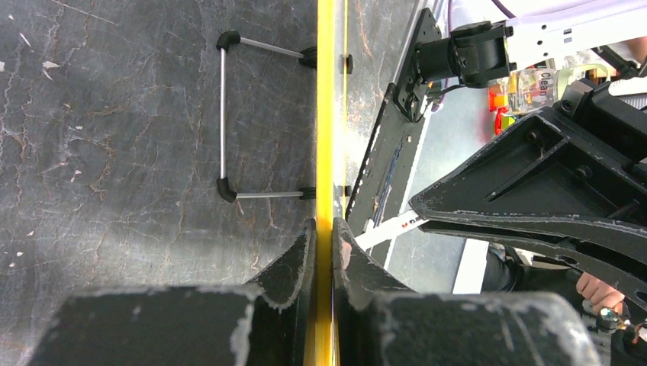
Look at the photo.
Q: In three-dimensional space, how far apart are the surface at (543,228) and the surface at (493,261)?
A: 0.872 m
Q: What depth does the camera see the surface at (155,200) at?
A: 0.268 m
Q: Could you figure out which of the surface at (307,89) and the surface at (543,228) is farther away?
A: the surface at (307,89)
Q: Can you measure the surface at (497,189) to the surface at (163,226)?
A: 0.249 m
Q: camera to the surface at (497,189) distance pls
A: 0.167 m
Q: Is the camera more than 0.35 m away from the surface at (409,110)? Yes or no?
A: yes
